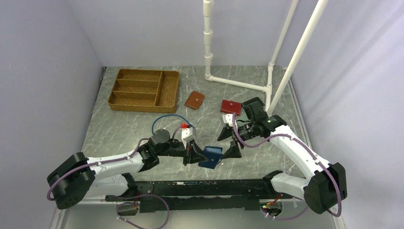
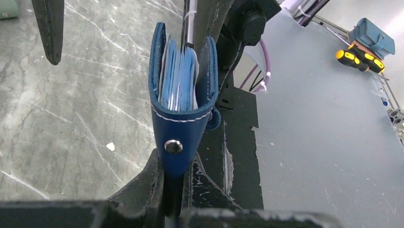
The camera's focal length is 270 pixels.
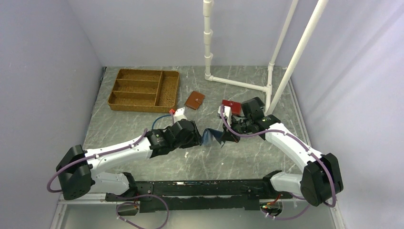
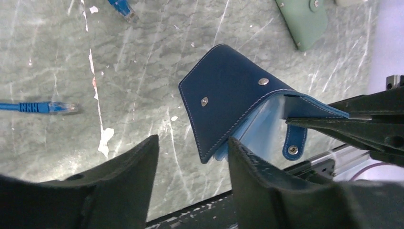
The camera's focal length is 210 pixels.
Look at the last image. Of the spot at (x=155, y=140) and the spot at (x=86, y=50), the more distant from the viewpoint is the spot at (x=86, y=50).
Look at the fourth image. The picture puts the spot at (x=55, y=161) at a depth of 205 millimetres.
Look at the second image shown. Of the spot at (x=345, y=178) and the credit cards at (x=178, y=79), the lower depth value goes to the credit cards at (x=178, y=79).
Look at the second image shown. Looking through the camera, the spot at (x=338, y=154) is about 461 millimetres away.
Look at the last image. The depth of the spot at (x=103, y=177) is 75 millimetres.
